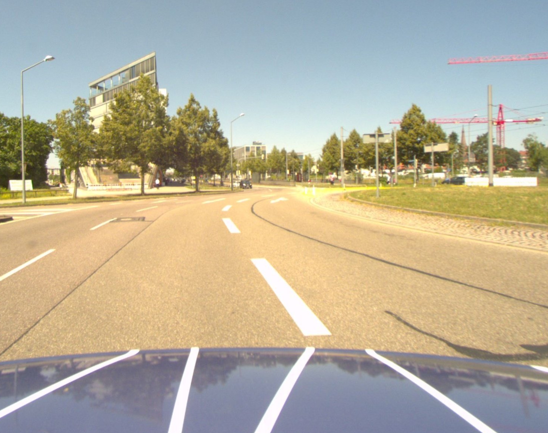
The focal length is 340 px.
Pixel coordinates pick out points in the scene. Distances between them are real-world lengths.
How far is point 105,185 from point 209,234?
164ft

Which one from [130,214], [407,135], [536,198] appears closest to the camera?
[130,214]

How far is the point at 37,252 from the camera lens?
23.1 feet

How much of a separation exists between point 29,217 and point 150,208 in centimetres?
590

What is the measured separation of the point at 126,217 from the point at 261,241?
770 cm

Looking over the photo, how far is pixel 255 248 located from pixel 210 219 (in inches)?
206

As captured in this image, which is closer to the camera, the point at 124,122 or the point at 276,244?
the point at 276,244

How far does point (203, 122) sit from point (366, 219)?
3192cm

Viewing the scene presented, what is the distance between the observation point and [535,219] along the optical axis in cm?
1130

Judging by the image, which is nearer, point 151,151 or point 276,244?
point 276,244

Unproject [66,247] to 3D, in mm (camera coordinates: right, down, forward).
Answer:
(-5052, 812, 7532)

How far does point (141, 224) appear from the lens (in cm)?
1155

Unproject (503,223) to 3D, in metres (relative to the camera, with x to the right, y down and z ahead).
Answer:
(5.61, 0.08, 10.44)

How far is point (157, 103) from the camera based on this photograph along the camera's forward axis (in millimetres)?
32496

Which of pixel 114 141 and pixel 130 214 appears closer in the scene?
pixel 130 214

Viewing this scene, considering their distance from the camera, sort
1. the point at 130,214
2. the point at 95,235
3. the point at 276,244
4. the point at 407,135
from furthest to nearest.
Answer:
the point at 407,135, the point at 130,214, the point at 95,235, the point at 276,244

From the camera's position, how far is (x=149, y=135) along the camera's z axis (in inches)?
1182

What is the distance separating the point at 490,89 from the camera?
106ft

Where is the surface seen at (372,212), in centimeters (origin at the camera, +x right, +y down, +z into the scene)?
(350, -24, 1440)

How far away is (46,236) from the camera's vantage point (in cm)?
903

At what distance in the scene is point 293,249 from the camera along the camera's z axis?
26.0ft

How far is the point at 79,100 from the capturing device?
25300mm

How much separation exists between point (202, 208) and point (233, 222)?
5.84 metres
